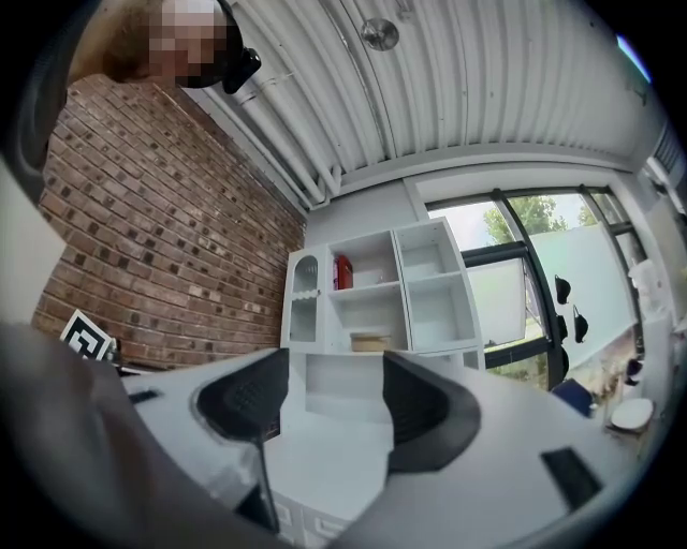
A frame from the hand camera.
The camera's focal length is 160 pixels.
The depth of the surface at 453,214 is 143 centimeters.
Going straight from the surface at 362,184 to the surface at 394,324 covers 132 centimeters.
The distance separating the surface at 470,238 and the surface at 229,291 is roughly 197 centimeters.
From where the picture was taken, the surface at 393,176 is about 139 centimeters away.
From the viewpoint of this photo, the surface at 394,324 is 91 centimeters away.
